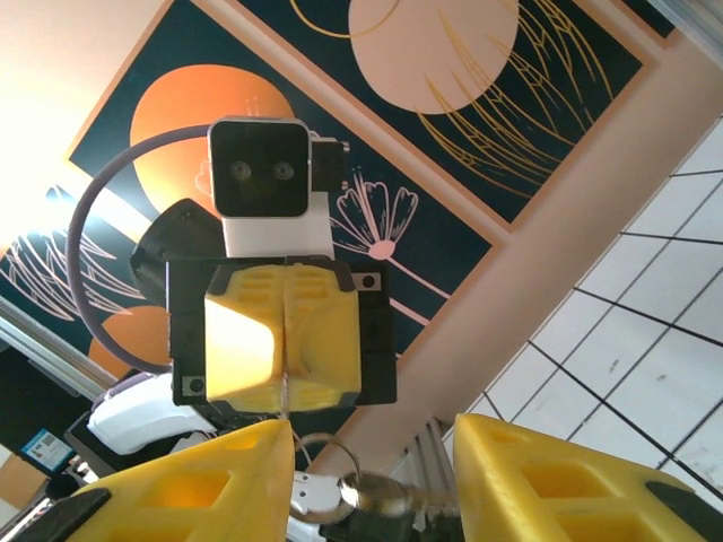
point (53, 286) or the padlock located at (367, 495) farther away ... point (53, 286)
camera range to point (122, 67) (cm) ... 67.7
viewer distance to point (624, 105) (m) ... 0.677
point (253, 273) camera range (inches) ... 6.6
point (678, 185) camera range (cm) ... 58.5
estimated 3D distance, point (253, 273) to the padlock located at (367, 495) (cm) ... 33.1
